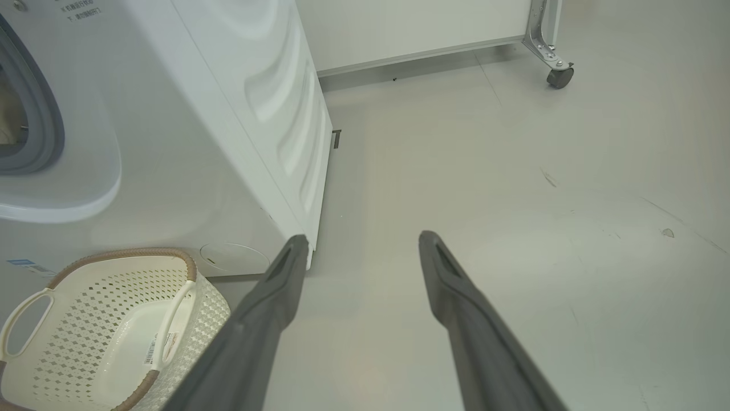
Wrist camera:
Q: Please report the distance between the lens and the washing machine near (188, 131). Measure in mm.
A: 267 millimeters
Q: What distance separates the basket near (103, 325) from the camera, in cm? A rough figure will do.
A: 50 centimeters
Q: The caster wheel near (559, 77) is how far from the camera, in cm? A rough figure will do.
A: 72 centimeters
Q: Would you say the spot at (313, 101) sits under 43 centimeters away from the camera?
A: Nope
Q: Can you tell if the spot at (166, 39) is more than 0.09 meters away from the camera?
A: Yep
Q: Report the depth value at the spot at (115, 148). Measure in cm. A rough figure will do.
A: 29 centimeters
